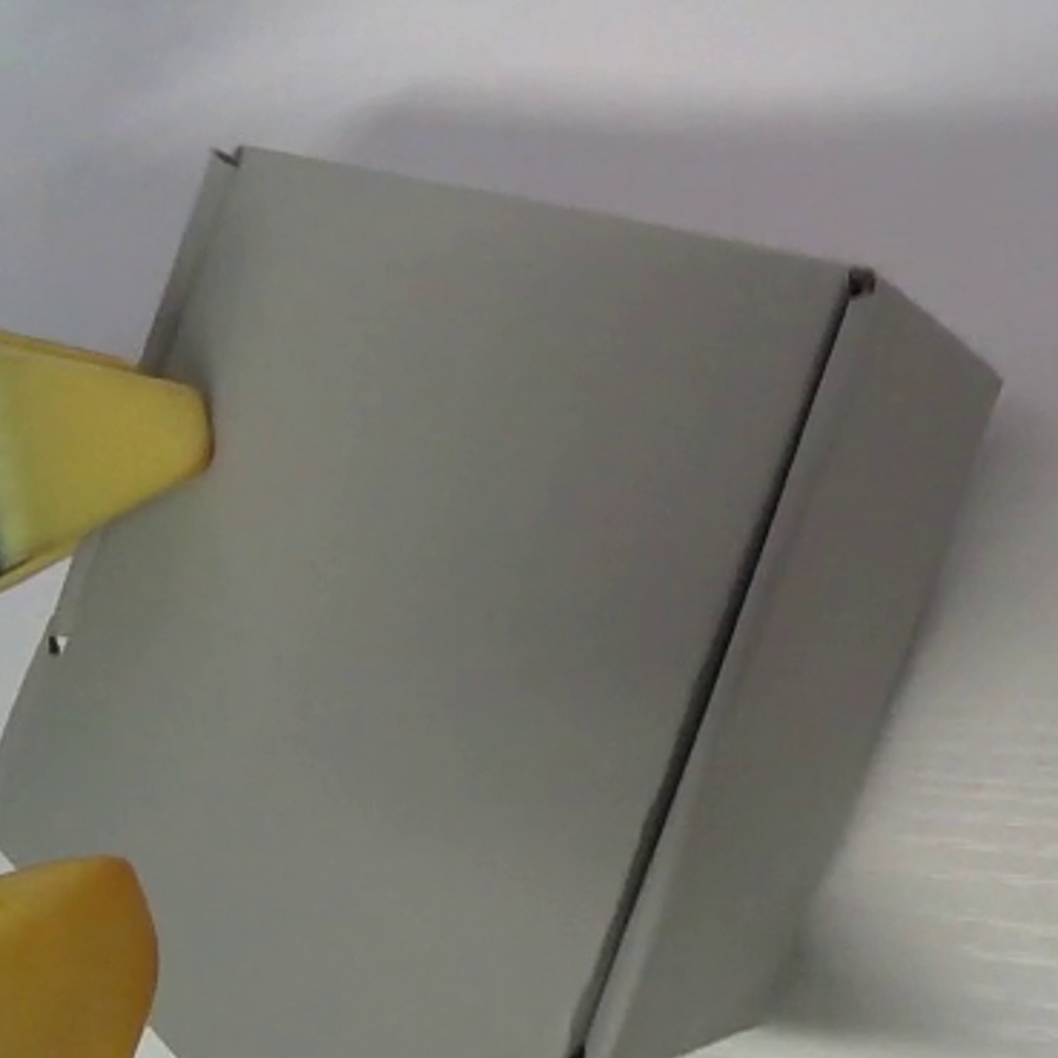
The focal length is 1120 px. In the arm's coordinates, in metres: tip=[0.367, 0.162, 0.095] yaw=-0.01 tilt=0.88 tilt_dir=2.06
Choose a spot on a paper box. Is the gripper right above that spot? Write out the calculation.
Paper box: at (460, 658)
Spot straight below the gripper: (977, 865)
Gap right in the image ≈ -0.051 m
Gap up in the image ≈ 0.027 m
Image right, in the arm's axes = (cos(yaw), sin(yaw)) = (cos(-0.01), sin(-0.01)) = (1.000, -0.010)
Image up, in the arm's axes = (-sin(yaw), cos(yaw)) = (0.010, 1.000)
Move = gap right × image right + gap up × image up = -0.051 × (1.000, -0.010) + 0.027 × (0.010, 1.000) = (-0.051, 0.028) m
Target = tip + move = (0.367, 0.162) + (-0.051, 0.028) = (0.316, 0.190) m
Distance to move = √((-0.051)² + 0.028²) = 0.058 m
Lined up (within 0.02 m)? 0.058 ≥ 0.02, so no
